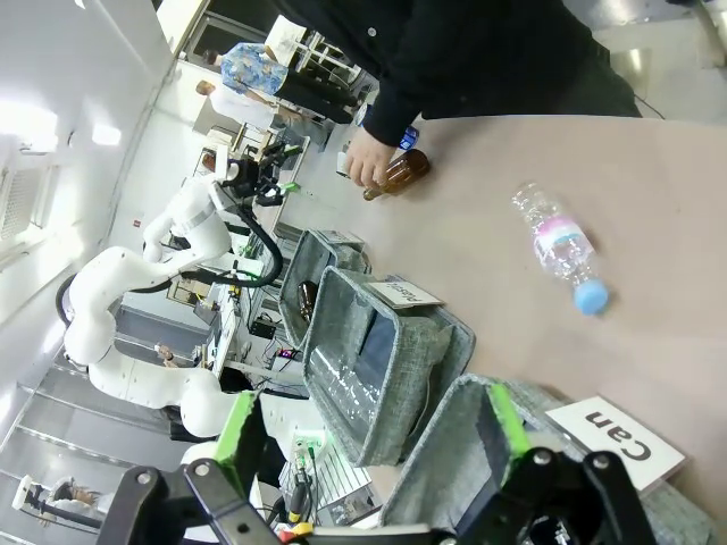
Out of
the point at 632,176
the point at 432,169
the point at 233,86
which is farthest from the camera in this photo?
the point at 233,86

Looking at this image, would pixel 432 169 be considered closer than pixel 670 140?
No

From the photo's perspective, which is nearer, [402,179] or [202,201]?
[402,179]

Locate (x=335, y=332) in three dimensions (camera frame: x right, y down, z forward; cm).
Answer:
(-5.2, 9.3, 74.6)

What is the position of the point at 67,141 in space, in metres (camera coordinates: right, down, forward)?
(-2.785, -1.315, 2.976)

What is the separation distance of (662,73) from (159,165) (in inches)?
232.05

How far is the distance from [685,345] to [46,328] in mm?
5046

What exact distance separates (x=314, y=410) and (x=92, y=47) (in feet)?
12.14

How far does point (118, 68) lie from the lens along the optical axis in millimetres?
3390

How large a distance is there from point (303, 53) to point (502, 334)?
4.91m

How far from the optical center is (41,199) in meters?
2.84

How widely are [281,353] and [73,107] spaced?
2945 millimetres

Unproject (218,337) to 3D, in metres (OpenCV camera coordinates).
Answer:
(-1.064, 0.414, 2.855)

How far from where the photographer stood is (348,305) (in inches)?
29.19

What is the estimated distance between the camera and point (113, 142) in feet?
13.29

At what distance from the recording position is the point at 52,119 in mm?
2533

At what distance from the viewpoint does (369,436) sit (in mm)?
478

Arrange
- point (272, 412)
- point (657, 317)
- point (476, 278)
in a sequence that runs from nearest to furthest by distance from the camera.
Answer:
point (657, 317) → point (476, 278) → point (272, 412)

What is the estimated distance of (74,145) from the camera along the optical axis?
3141 mm

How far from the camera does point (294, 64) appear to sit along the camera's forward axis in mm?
4441

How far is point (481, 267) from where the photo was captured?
1.752ft

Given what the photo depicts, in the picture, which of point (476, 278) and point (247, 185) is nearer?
point (476, 278)

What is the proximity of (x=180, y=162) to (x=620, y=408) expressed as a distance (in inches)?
241.44
